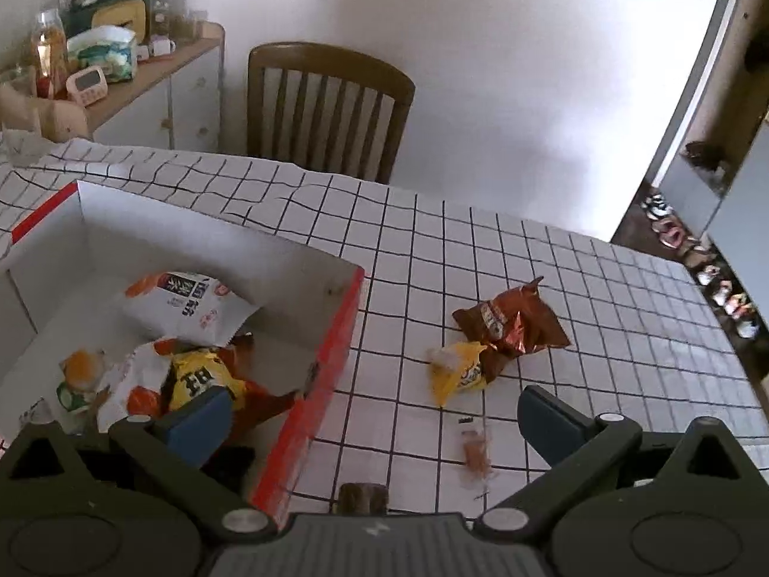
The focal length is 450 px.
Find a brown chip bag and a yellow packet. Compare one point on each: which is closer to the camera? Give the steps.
Brown chip bag: pixel (517, 323), depth ≈ 36.5 cm
Yellow packet: pixel (197, 371), depth ≈ 25.5 cm
Compare the depths: 25.5 < 36.5
Answer: yellow packet
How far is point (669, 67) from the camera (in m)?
0.910
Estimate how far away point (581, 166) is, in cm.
116.6
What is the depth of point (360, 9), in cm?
93.3
